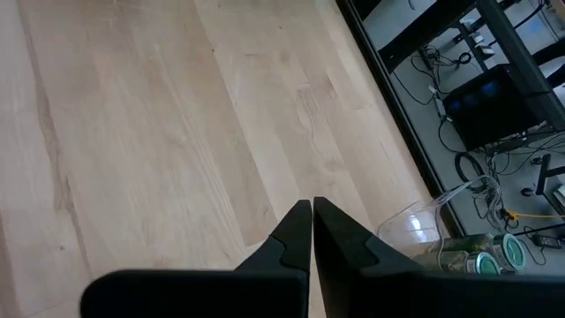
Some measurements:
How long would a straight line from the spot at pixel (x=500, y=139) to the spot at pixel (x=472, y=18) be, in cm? ~118cm.
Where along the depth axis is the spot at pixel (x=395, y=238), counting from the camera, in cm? ~43cm.
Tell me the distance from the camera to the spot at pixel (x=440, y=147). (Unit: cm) ~220cm.
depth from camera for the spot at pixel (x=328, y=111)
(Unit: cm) ~45cm.
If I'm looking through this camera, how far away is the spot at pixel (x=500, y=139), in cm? ~221cm.
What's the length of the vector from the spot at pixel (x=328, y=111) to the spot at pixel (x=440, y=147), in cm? ~208cm.
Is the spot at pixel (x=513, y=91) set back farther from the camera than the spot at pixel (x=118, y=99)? Yes.
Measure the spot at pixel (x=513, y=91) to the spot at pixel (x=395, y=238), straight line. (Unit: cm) ~233cm.
